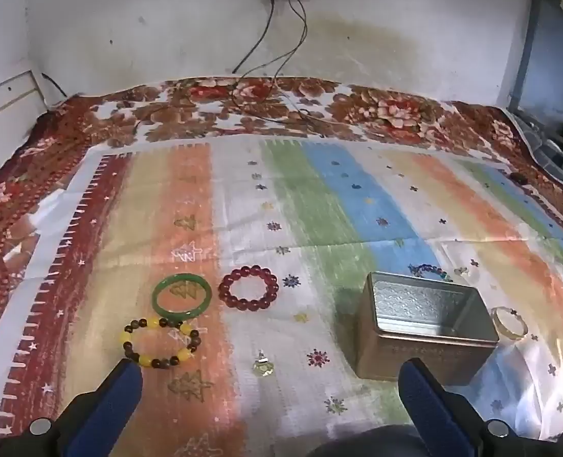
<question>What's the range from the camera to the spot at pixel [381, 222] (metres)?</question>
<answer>0.529 m</answer>
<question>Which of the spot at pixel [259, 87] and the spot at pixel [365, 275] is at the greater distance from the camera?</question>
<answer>the spot at pixel [259, 87]</answer>
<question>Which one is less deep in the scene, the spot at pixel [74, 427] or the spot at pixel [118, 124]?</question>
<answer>the spot at pixel [74, 427]</answer>
